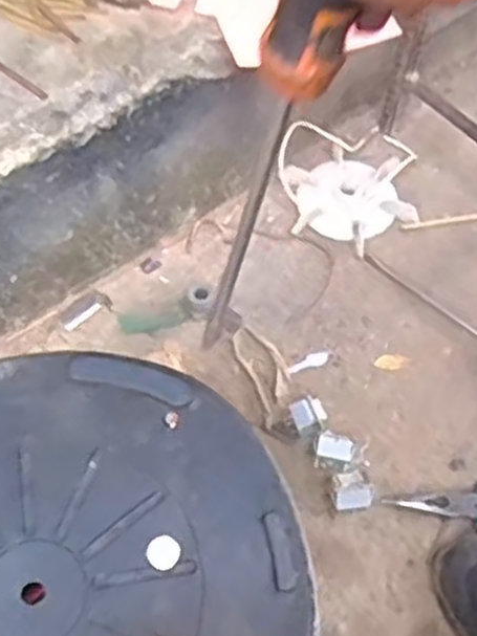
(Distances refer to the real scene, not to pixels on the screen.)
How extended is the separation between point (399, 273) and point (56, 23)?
0.36m

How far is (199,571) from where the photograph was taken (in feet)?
1.27

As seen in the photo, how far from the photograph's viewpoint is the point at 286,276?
0.75 meters

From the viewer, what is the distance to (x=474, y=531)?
611 millimetres

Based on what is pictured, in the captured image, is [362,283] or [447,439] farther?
[362,283]

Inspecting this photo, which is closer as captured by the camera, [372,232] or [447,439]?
[447,439]

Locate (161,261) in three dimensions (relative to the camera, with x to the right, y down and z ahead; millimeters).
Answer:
(-70, -51, 753)

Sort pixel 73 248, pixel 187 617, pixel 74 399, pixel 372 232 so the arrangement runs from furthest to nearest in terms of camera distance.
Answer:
pixel 372 232 > pixel 73 248 > pixel 74 399 > pixel 187 617

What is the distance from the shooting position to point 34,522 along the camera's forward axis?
1.309 feet

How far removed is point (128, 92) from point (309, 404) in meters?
0.27

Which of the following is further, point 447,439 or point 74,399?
point 447,439

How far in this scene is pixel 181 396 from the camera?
0.43 m

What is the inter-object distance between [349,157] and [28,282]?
0.34 meters

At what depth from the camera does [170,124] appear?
66.2 centimetres

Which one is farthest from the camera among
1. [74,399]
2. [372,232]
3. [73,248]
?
[372,232]

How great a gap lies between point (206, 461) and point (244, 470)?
0.066 feet

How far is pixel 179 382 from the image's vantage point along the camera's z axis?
43.3 cm

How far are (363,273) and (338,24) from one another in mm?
518

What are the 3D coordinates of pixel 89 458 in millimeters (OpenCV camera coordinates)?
(-75, 71, 416)

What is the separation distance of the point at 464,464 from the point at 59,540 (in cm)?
37.0

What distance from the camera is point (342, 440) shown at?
63.8 centimetres

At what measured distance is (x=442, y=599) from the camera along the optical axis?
0.59 meters

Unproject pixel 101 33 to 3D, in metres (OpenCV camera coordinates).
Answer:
(-0.107, -0.222, 0.646)
